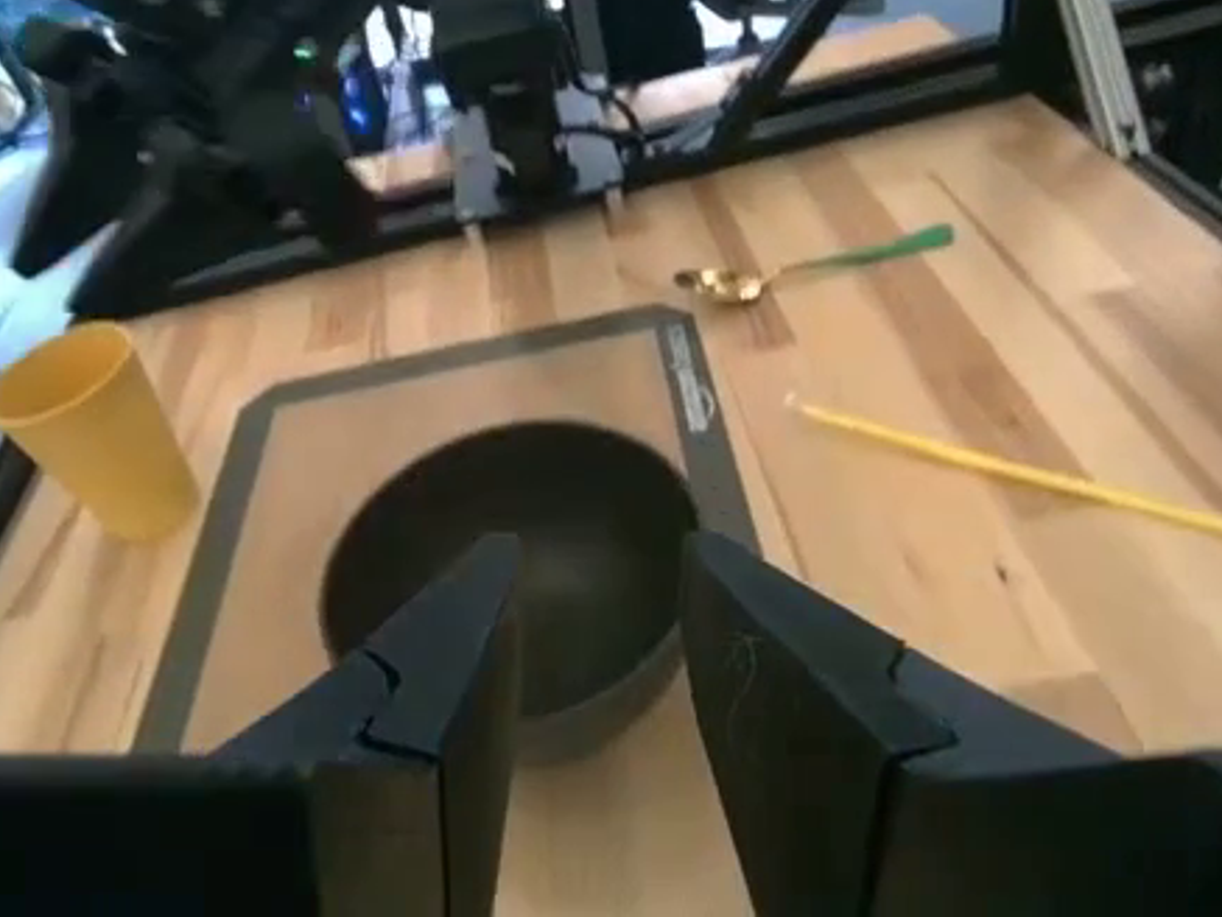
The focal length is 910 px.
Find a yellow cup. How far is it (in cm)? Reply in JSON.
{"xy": [74, 401], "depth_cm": 45.2}
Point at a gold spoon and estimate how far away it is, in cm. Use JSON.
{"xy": [725, 286], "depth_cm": 56.5}
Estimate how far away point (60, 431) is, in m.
0.457
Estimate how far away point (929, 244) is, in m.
0.552
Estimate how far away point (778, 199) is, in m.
0.632
